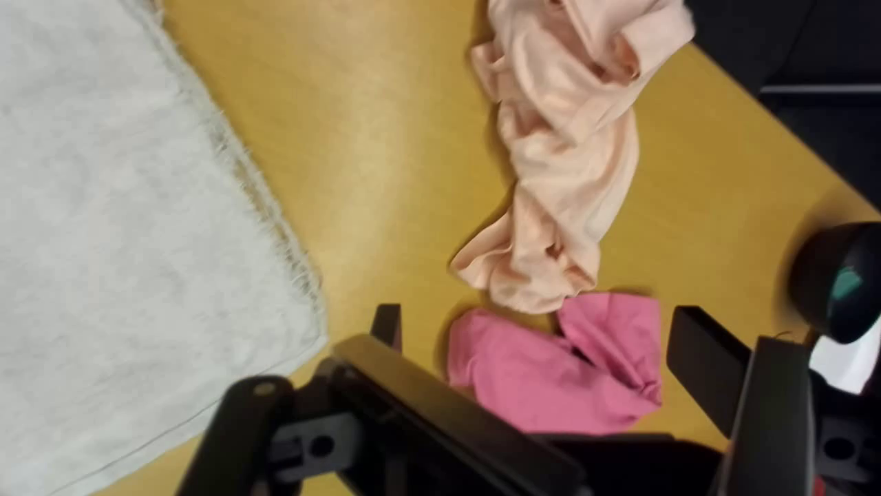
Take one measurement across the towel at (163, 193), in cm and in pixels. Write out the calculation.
Physical size ≈ 29.8 cm
Opposite edges: (163, 28), (163, 452)
Size in the image = 452 - 28 = 424 px
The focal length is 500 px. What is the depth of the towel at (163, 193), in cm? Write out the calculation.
Depth = focal length · physical size / size in the image = 500 · 29.8 / 424 = 35.1 cm
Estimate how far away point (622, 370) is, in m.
0.565
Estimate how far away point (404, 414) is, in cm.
9.1
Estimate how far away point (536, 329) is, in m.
0.515
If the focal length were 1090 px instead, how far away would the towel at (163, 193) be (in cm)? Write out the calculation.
Depth = focal length · physical size / size in the image = 1090 · 29.8 / 424 = 76.6 cm
